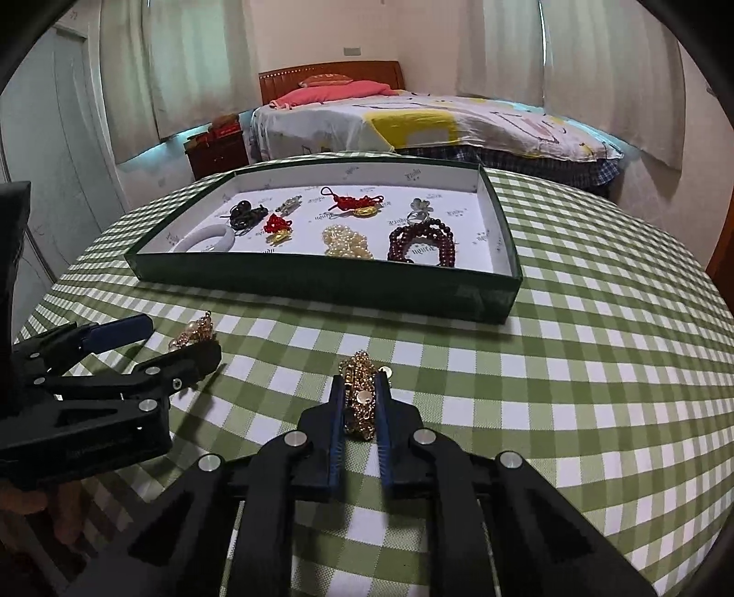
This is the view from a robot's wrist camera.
The estimated depth of the tray at [321, 280] from the camera is 16 centimetres.
From where the picture was taken, pixel [467, 384] is about 13 centimetres away.
In camera coordinates, pixel [331, 267] has a depth of 15 centimetres.
Of pixel [200, 129] and pixel [288, 336], the lower depth value goes to pixel [288, 336].
The camera's distance to pixel [297, 86] comes out to 176 centimetres.
The distance between the lens and pixel [227, 412] is 13 centimetres.
The depth of pixel [540, 115] is 93 centimetres.
